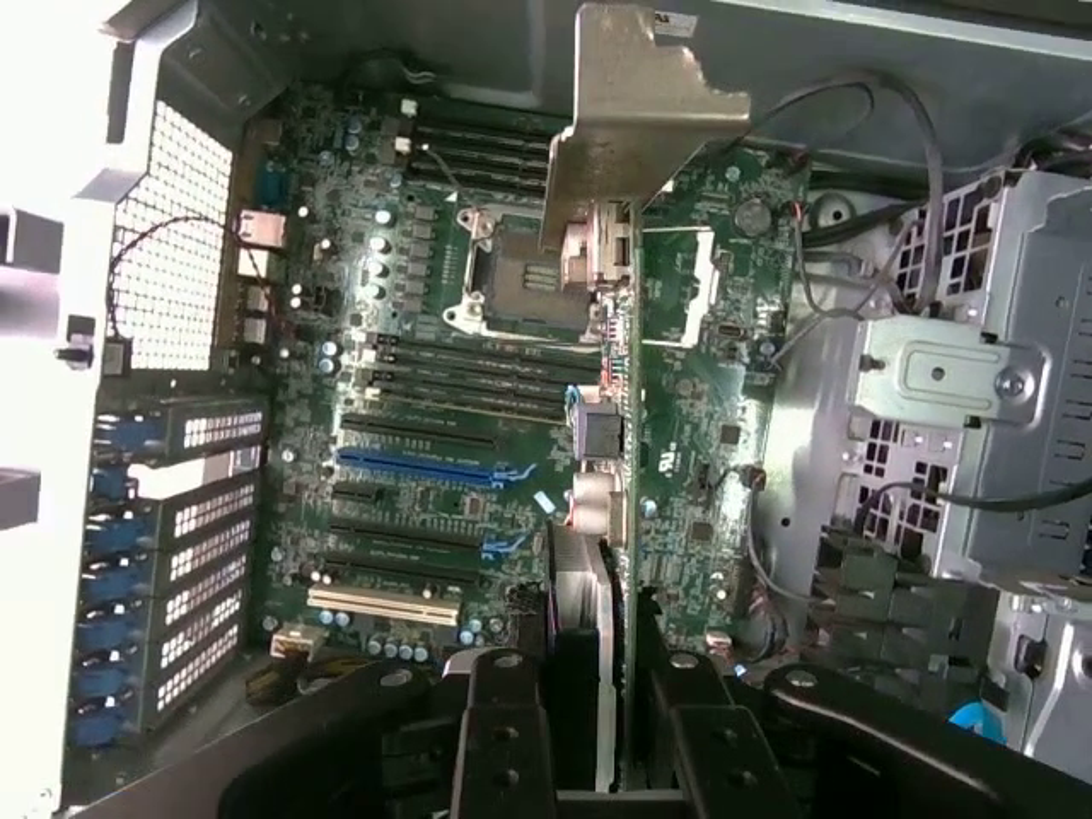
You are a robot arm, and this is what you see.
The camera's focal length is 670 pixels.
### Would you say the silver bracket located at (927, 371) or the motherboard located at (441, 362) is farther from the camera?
the motherboard

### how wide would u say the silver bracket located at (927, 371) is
approximately 4.8 centimeters

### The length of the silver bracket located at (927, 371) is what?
approximately 8.8 centimeters

